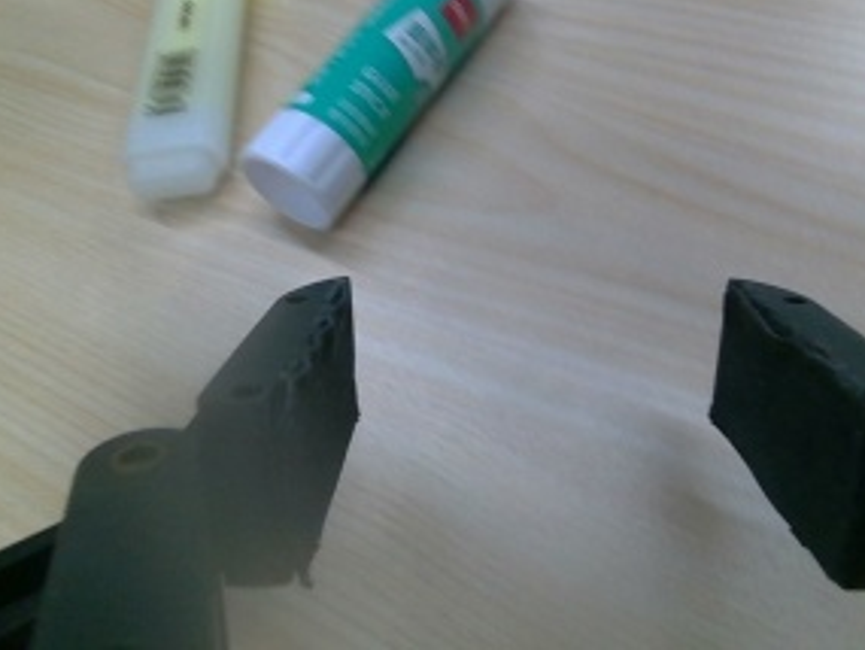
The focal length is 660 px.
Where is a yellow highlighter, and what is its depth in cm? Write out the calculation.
Position in the image: (183, 116)
Edge pixels: (148, 55), (238, 65)
Size in pixels = sqrt((238 - 148)^2 + (65 - 55)^2) = 91 px
Real size ≈ 2.3 cm
Depth = focal length * real size / size in pixels = 660 * 2.3 / 91 = 16.7 cm
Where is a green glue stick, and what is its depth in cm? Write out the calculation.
Position in the image: (320, 147)
Edge pixels: (353, 32), (433, 98)
Size in pixels = sqrt((433 - 353)^2 + (98 - 32)^2) = 104 px
Real size ≈ 2.4 cm
Depth = focal length * real size / size in pixels = 660 * 2.4 / 104 = 15.2 cm
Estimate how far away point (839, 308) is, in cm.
13.8
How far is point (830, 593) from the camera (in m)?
0.112
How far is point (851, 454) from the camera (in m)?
0.069
